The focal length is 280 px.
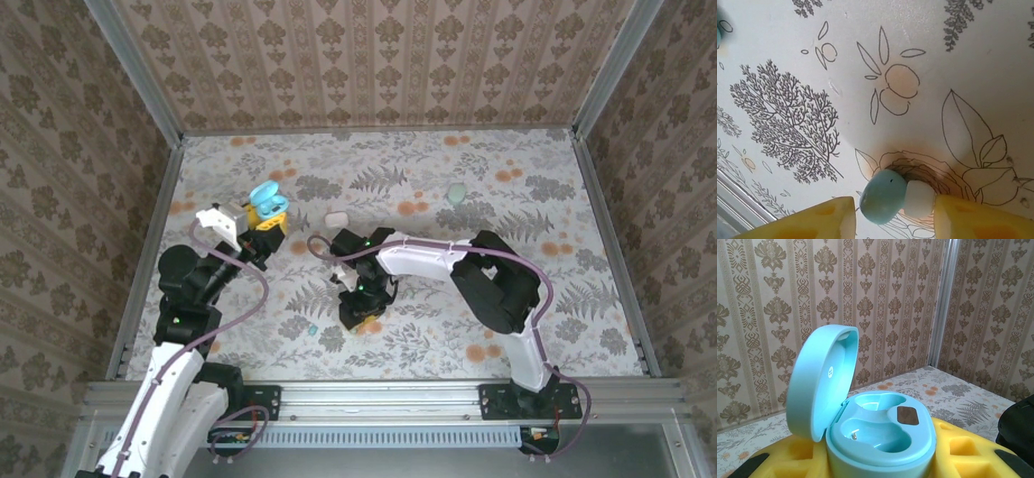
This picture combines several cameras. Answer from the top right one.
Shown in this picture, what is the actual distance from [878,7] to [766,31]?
1.76 inches

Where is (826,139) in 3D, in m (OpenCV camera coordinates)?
(-0.019, 0.008, 0.110)

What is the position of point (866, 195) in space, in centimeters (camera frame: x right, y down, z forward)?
(-0.3, 2.5, 9.5)

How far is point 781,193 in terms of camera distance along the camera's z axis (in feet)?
0.522

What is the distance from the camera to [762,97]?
0.115 m

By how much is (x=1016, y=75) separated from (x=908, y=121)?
0.034 metres

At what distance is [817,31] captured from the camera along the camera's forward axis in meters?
0.082

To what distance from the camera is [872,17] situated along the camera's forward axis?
0.071m

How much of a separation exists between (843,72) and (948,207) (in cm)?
5.0

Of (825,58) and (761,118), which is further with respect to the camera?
(761,118)

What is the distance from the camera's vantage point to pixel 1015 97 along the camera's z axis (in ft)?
0.210

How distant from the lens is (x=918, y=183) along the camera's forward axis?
0.310 feet

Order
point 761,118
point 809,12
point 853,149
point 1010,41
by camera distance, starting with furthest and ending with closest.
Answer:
point 761,118 > point 853,149 > point 809,12 > point 1010,41

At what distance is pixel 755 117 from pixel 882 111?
2.68 inches

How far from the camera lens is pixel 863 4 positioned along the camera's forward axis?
7.0cm

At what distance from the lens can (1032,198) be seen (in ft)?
0.255

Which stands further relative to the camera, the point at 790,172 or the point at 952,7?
the point at 790,172

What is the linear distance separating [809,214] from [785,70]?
49 millimetres

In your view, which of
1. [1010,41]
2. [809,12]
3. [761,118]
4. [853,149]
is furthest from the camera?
[761,118]

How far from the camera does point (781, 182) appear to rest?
151mm

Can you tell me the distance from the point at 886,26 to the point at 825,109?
4.2 cm

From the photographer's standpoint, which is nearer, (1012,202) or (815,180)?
(1012,202)

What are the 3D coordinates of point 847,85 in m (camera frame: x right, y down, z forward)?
(-0.009, -0.011, 0.088)
